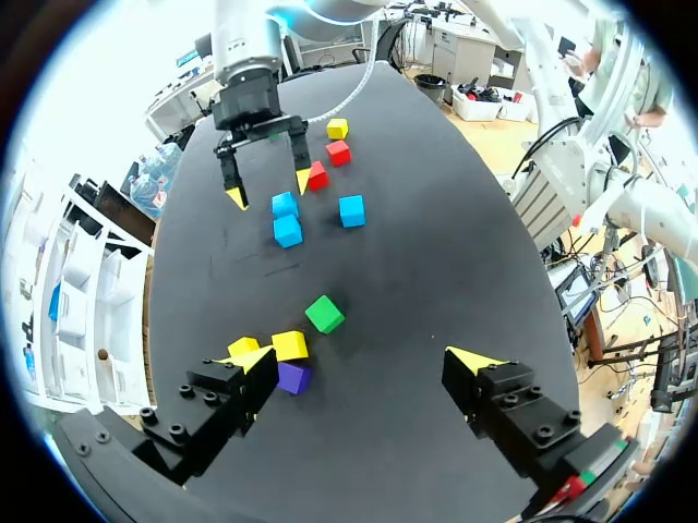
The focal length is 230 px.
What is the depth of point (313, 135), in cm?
40.2
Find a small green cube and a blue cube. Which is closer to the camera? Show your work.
Small green cube: at (325, 316), depth ≈ 24.6 cm
Blue cube: at (352, 213), depth ≈ 28.9 cm
Comparison: 24.6 < 28.9
Closer: small green cube
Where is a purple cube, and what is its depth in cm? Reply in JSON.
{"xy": [295, 378], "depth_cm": 22.2}
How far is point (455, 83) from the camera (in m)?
1.360
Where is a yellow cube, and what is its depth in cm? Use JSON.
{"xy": [338, 128], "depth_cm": 36.2}
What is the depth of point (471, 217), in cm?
30.2
